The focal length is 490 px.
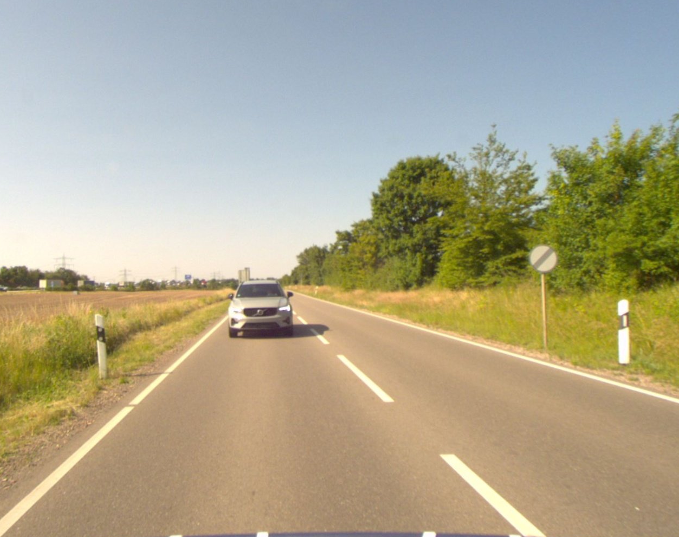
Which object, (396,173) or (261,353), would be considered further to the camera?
(396,173)

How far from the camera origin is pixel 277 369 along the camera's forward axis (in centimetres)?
935

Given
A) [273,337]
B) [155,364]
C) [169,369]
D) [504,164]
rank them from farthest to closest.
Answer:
[504,164] > [273,337] > [155,364] > [169,369]

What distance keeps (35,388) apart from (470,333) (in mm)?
11282

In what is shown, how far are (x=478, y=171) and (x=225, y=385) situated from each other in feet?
66.5

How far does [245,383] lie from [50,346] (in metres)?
4.61

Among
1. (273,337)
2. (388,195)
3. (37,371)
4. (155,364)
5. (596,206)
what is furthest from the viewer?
(388,195)

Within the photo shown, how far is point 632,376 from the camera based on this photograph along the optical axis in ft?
28.8

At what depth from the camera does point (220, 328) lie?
57.9 ft

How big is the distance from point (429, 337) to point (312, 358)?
468 cm

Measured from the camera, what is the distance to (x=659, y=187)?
48.7ft

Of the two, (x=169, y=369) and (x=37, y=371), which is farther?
(x=169, y=369)

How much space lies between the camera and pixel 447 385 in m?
7.97

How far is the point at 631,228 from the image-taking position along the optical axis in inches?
557

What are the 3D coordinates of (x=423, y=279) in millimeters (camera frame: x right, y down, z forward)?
(4652, 703, 30582)

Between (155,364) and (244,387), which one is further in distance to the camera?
(155,364)

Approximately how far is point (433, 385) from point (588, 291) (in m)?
10.3

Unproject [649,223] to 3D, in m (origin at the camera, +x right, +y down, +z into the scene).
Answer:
(7.92, -1.14, 14.50)

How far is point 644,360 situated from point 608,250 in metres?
6.04

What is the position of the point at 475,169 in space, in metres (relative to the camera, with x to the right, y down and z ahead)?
(5.89, -4.46, 23.97)

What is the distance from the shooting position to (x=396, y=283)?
106 ft

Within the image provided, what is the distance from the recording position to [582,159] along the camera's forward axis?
17.0 m

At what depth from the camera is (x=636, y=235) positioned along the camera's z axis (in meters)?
14.1
